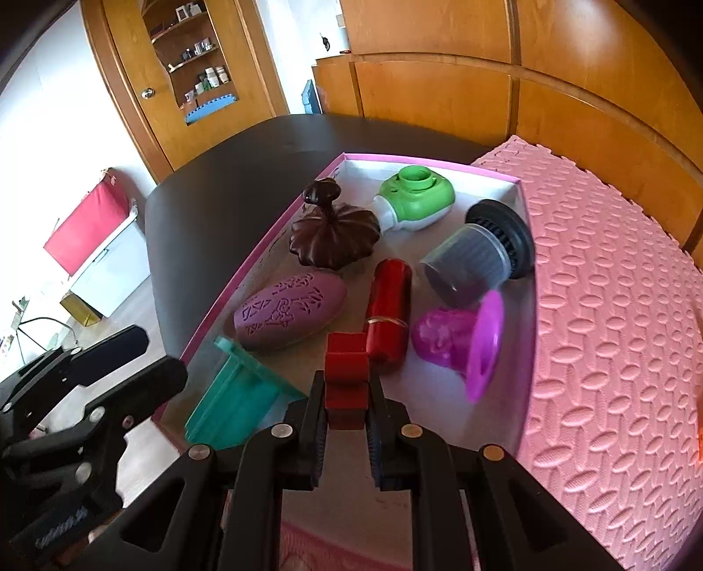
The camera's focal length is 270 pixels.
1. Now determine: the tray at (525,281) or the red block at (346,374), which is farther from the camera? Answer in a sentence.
Between the tray at (525,281) and the red block at (346,374), the more distant from the lens is the tray.
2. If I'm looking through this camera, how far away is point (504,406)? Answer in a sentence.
Seen from the camera, point (504,406) lies at a depth of 4.9 in.
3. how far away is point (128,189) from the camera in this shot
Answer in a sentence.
By my estimate, point (128,189) is 44.9 in from the camera.
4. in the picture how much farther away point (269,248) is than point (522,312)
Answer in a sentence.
In this image, point (269,248) is behind point (522,312) by roughly 2.2 in.
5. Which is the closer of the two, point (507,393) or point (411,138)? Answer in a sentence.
Comparing point (507,393) and point (411,138), the smaller distance from the camera belongs to point (507,393).
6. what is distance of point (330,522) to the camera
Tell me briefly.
In camera coordinates, point (330,522) has a depth of 4.2 in.
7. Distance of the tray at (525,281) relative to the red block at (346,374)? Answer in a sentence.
Between the red block at (346,374) and the tray at (525,281), the distance is 5.3 in.
